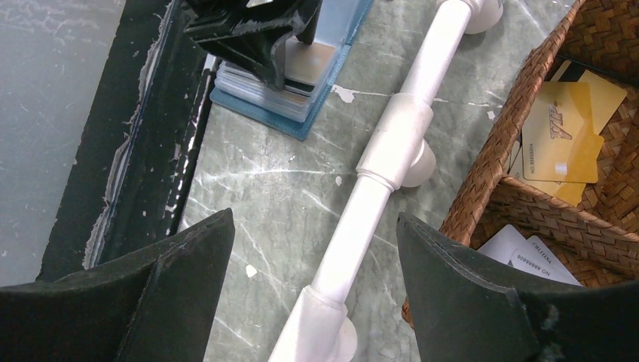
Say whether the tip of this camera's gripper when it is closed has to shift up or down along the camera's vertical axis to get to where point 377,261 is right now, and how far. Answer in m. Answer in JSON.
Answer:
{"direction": "down", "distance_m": 0.048}

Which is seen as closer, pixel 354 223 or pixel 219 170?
pixel 354 223

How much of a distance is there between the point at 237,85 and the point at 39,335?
26.6cm

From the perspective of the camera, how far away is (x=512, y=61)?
28.8 cm

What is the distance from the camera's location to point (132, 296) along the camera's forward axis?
73 mm

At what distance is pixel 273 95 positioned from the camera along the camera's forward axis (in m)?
0.283

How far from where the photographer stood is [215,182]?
29.7cm

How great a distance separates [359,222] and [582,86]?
0.732ft

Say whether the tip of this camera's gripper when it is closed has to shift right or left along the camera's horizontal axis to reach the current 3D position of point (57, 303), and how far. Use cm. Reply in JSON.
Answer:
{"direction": "left", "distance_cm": 3.8}

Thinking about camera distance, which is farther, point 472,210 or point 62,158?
point 62,158

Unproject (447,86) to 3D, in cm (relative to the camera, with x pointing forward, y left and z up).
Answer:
(29.0, -10.9, 8.3)

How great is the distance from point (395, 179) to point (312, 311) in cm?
10.1

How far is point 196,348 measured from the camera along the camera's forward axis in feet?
0.358

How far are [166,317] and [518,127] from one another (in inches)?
8.10

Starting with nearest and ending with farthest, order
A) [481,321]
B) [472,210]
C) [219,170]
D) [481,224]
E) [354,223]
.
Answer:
[481,321], [472,210], [354,223], [481,224], [219,170]

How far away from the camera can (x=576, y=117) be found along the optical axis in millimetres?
263

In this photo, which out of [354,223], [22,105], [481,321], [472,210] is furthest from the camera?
[22,105]

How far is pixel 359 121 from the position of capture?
293 millimetres

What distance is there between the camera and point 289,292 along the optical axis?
0.879 feet

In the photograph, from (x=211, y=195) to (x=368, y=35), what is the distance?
0.688ft

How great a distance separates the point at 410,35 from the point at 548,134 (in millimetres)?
147

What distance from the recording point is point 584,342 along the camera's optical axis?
0.045 metres

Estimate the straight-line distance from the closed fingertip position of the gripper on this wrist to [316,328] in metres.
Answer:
0.092

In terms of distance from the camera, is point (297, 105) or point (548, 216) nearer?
point (548, 216)

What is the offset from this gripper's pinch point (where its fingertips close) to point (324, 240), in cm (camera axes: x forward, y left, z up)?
(12.4, -0.5, -3.3)

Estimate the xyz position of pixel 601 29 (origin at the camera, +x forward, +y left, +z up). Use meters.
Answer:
(0.241, -0.206, 0.111)

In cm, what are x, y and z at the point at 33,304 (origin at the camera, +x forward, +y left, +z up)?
(4.9, 4.4, -1.9)
